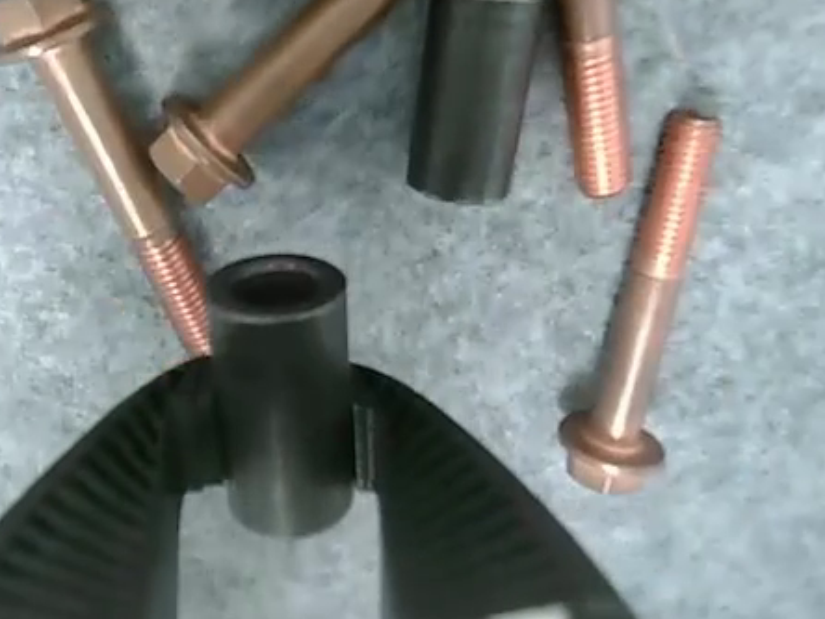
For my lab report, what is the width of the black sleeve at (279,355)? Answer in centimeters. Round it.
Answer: roughly 2 centimeters
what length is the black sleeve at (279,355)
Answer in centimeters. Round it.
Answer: roughly 4 centimeters
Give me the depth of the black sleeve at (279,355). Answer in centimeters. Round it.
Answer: roughly 11 centimeters
